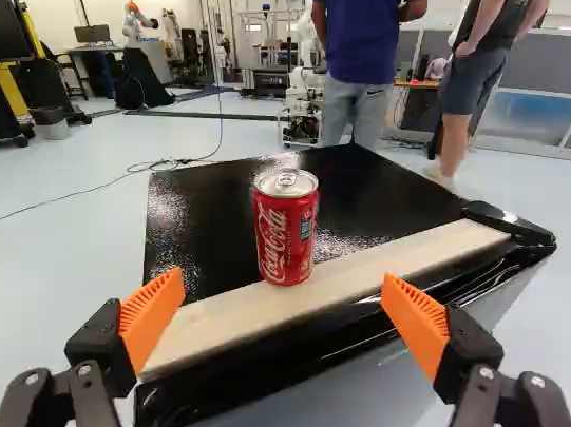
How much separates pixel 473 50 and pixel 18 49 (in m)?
3.941

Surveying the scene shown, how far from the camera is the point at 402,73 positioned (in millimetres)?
2770

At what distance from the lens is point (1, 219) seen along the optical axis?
172.7 cm

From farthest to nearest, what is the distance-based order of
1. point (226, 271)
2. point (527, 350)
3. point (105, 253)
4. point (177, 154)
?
point (177, 154)
point (105, 253)
point (527, 350)
point (226, 271)

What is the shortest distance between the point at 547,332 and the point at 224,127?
3.811 m

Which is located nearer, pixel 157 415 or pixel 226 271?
pixel 157 415

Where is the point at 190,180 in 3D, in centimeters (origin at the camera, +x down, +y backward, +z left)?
(-5.9, -46.4, 17.4)

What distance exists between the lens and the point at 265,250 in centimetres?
23.1

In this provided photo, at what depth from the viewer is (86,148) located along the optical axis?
297.6cm

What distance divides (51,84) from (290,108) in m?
3.061

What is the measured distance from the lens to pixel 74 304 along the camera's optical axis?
1140 mm

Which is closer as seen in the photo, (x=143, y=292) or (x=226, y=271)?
(x=143, y=292)

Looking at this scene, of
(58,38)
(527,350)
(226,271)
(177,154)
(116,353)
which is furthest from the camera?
(58,38)

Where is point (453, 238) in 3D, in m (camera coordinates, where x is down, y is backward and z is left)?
(0.032, -0.313, -0.208)

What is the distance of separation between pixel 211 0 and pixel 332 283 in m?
8.827

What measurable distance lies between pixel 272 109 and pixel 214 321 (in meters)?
4.954

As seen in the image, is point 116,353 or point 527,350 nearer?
point 116,353

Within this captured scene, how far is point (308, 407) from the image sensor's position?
23.8 cm

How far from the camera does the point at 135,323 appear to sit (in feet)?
0.402

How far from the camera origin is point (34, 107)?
10.749ft

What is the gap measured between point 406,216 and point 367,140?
5.073 ft

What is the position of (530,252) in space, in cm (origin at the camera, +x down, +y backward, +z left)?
(4.9, -30.9, -30.5)

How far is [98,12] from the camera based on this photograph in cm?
540.0
